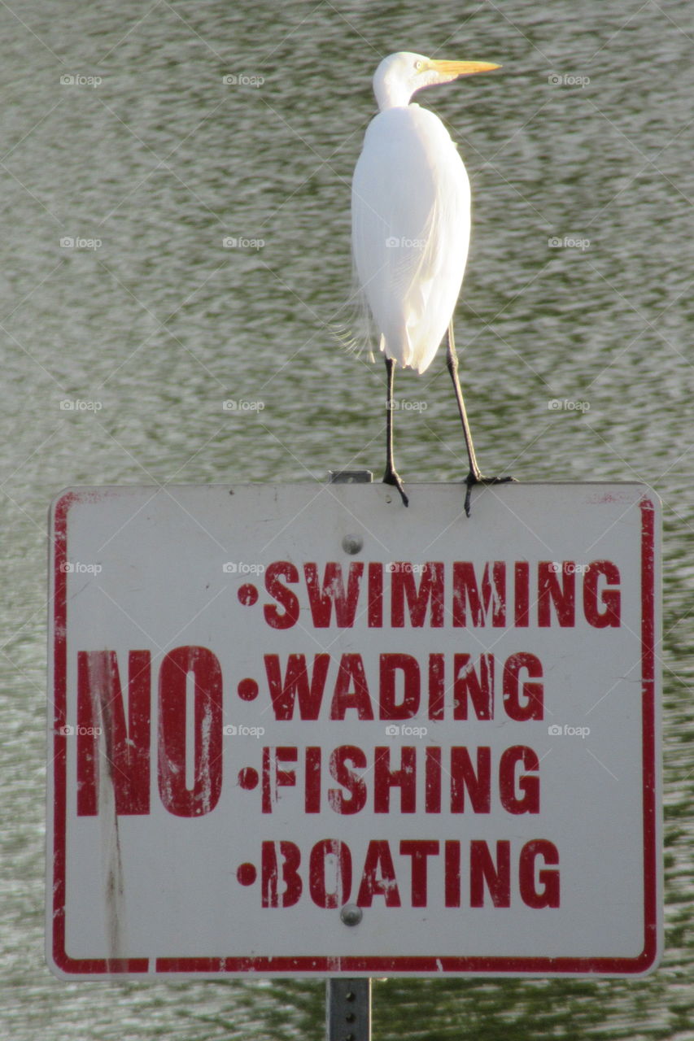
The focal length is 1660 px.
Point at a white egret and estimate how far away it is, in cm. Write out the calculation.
Pixel: (412, 229)
Edges: (405, 51), (405, 504)
Size in the image = 504 − 51 = 453 px
True size ≈ 58.0 cm
Distance from the camera = focal length × true size / size in the image = 1660 × 58.0 / 453 = 212.5 cm
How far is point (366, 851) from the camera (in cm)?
149.6
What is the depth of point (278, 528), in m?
1.53
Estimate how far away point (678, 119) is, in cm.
253.7
